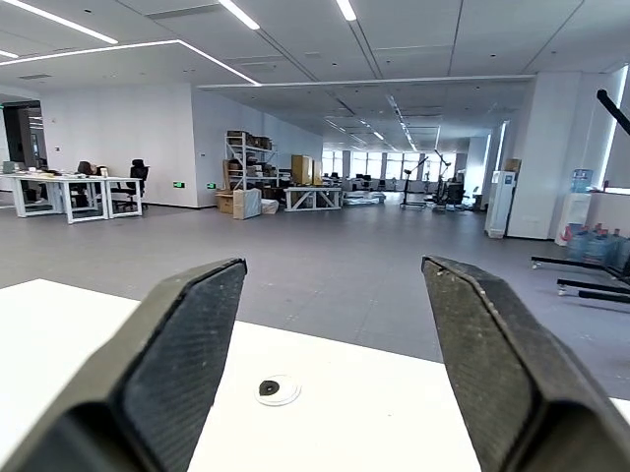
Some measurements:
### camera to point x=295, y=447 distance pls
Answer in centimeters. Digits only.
30.1

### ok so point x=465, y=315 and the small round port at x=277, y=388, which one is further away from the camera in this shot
small round port at x=277, y=388

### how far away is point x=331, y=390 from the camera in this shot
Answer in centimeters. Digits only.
37.7

